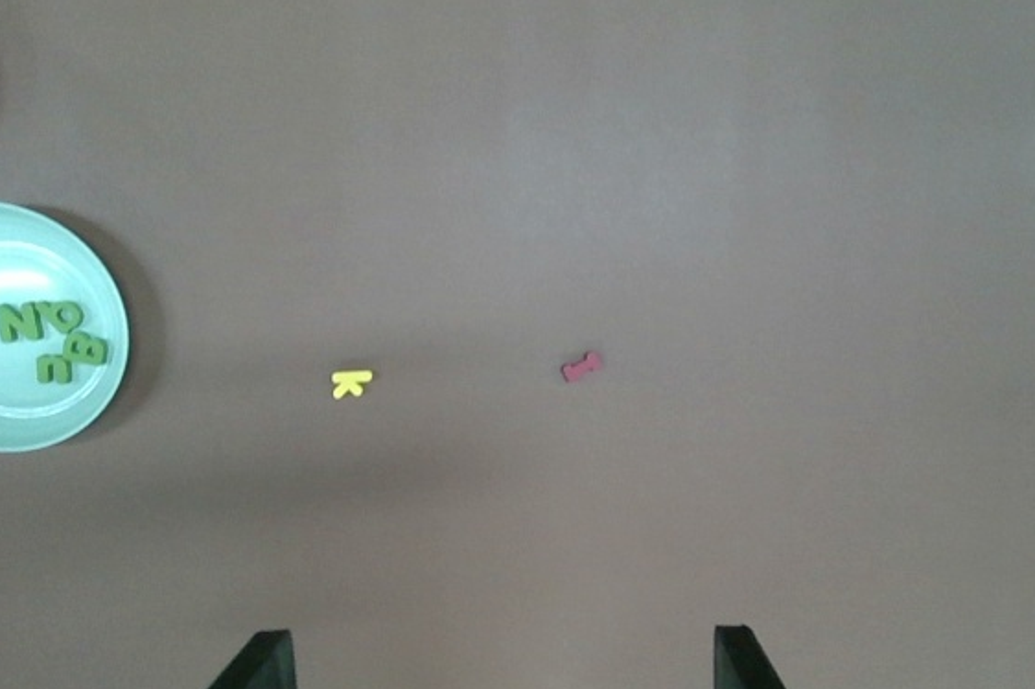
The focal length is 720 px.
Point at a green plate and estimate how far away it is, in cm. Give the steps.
Position in the image: (34, 352)
Endpoints: (45, 216), (45, 446)
Span in pixels = 446 - 216 = 230 px
Physical span: about 18.5 cm
Distance = focal length * physical span / span in pixels = 720 * 18.5 / 230 = 57.9 cm
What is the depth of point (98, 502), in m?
0.615
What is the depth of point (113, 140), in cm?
56.4
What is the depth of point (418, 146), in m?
0.586
